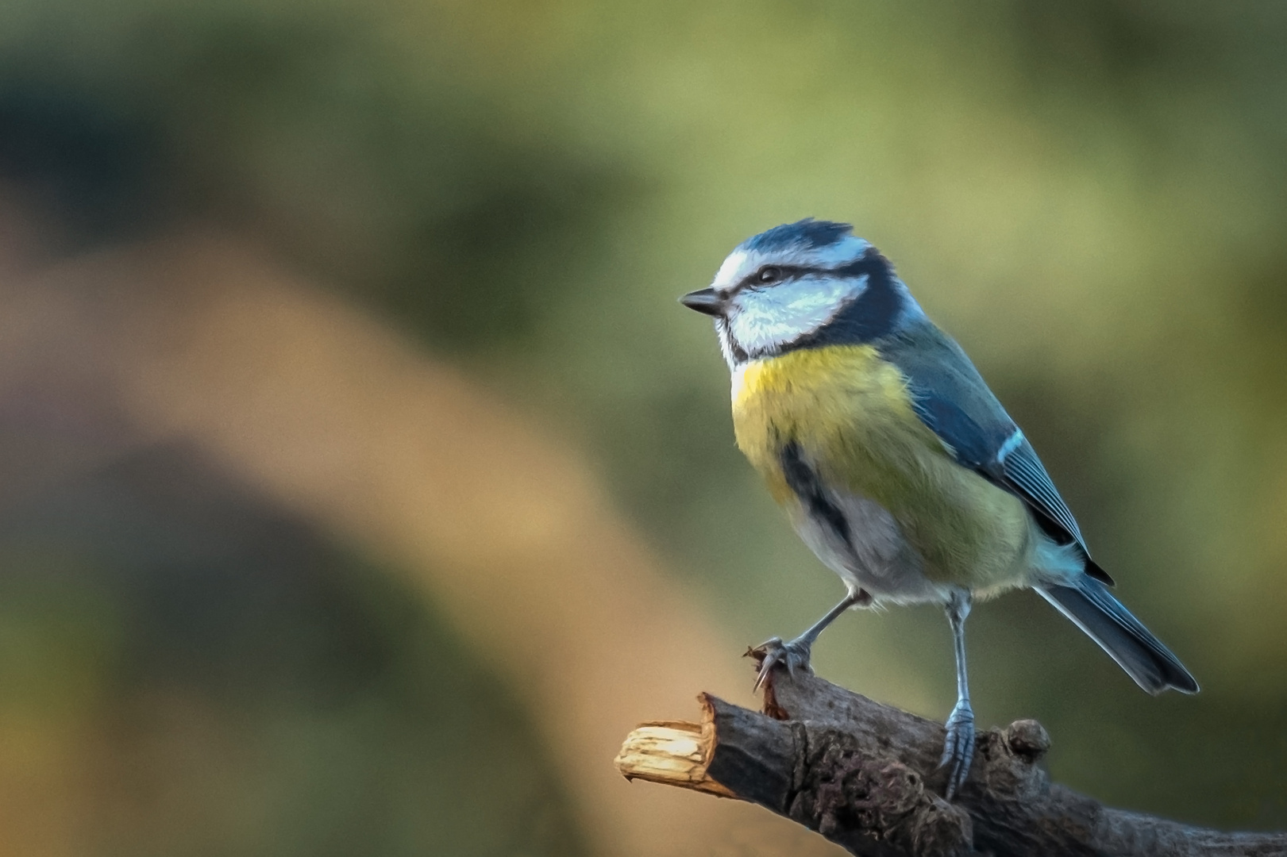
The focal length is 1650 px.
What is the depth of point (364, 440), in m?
0.37
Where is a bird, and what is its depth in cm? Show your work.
Location: (896, 459)
Edge pixels: (737, 248), (1148, 691)
Size in pixels = √((1148 - 737)² + (691 - 248)²) = 604 px
Real size ≈ 10.2 cm
Distance = focal length · real size / size in pixels = 1650 · 10.2 / 604 = 27.9 cm
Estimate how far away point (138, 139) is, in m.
0.37
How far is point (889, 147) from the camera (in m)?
0.37
